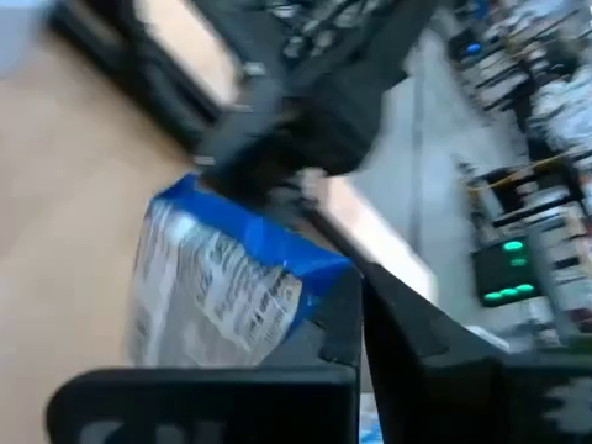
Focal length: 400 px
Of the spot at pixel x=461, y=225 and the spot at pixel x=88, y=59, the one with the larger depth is the spot at pixel x=461, y=225.
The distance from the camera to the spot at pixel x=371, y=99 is thirty-four centimetres.
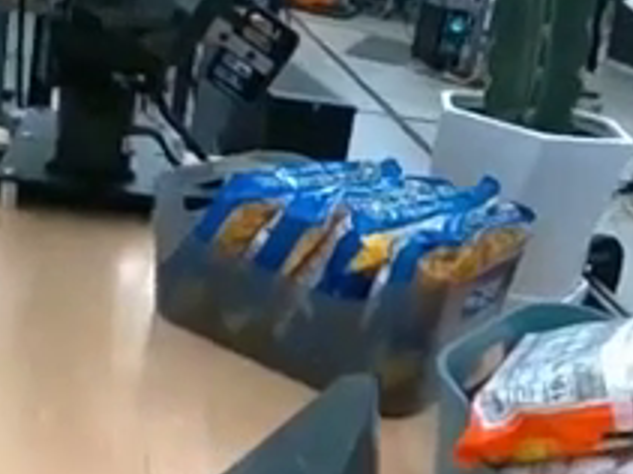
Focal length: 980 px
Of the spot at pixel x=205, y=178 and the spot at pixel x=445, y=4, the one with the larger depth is the spot at pixel x=445, y=4.
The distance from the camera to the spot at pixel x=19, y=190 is seventy-two centimetres.
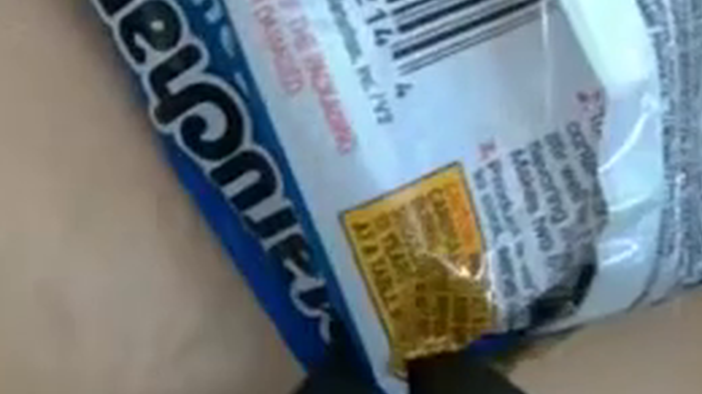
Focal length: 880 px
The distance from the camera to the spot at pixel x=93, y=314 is nine centimetres.
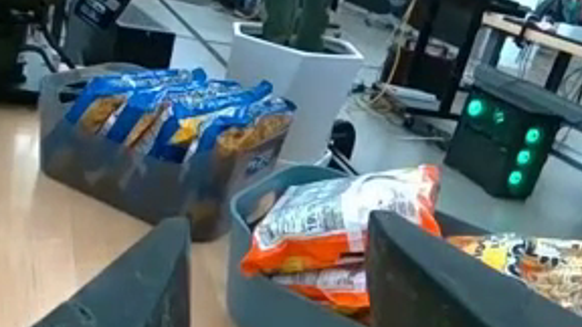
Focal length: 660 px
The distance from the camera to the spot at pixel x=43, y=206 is fifty-one centimetres.
